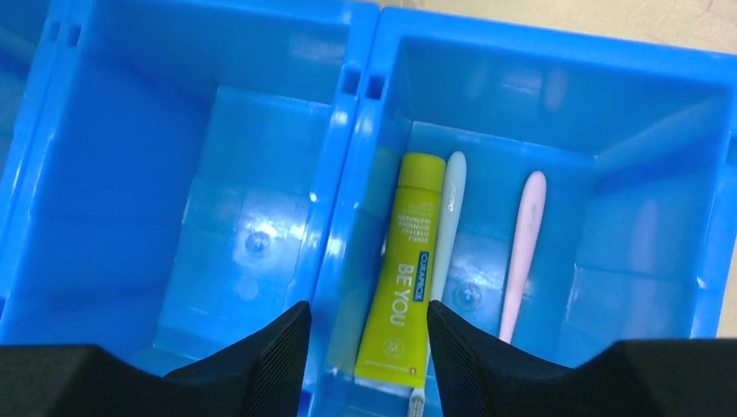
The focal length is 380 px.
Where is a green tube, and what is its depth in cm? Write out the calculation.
Position in the image: (392, 352)
Edge pixels: (388, 381), (432, 155)
Apparent size = √((432 - 388)² + (381 - 155)²) = 230 px
Physical size ≈ 14.8 cm
Depth = focal length · physical size / apparent size = 380 · 14.8 / 230 = 24.5 cm
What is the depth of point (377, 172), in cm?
17.4
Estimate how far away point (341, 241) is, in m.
0.155
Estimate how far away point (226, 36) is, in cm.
19.7
